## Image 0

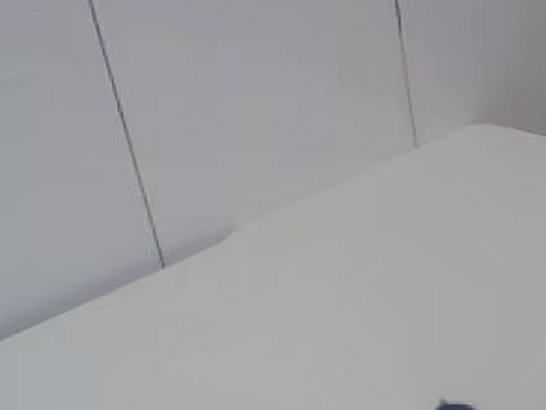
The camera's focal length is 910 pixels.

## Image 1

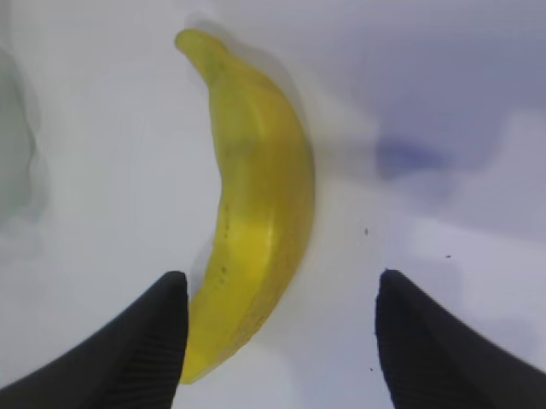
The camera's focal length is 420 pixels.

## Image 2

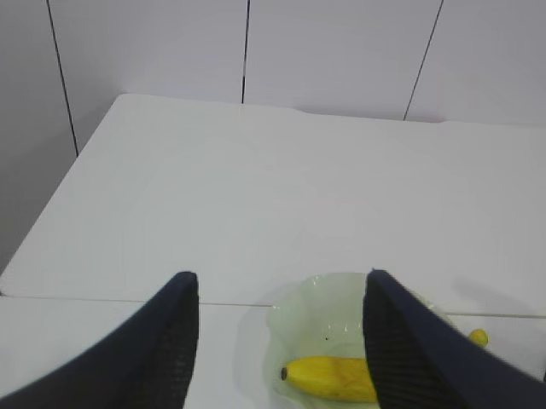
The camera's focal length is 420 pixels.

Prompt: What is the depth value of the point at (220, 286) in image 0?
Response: 102.6 cm

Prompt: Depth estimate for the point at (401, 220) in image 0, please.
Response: 109.8 cm

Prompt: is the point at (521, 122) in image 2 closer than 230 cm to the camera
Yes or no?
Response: yes

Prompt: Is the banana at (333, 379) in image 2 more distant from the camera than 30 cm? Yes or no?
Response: yes

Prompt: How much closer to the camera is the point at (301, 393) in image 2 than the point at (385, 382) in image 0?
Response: 40.3 cm

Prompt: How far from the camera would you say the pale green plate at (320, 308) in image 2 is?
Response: 48.3 cm

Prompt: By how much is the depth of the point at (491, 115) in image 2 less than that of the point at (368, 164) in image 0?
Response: 22.2 cm

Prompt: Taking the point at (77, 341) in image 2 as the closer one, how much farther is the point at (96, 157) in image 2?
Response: 28.3 cm

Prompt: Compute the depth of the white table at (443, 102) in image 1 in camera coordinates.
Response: 14.4 cm

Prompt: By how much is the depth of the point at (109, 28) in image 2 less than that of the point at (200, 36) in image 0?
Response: 20.6 cm

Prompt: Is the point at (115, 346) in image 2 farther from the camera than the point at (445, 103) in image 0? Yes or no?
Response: no

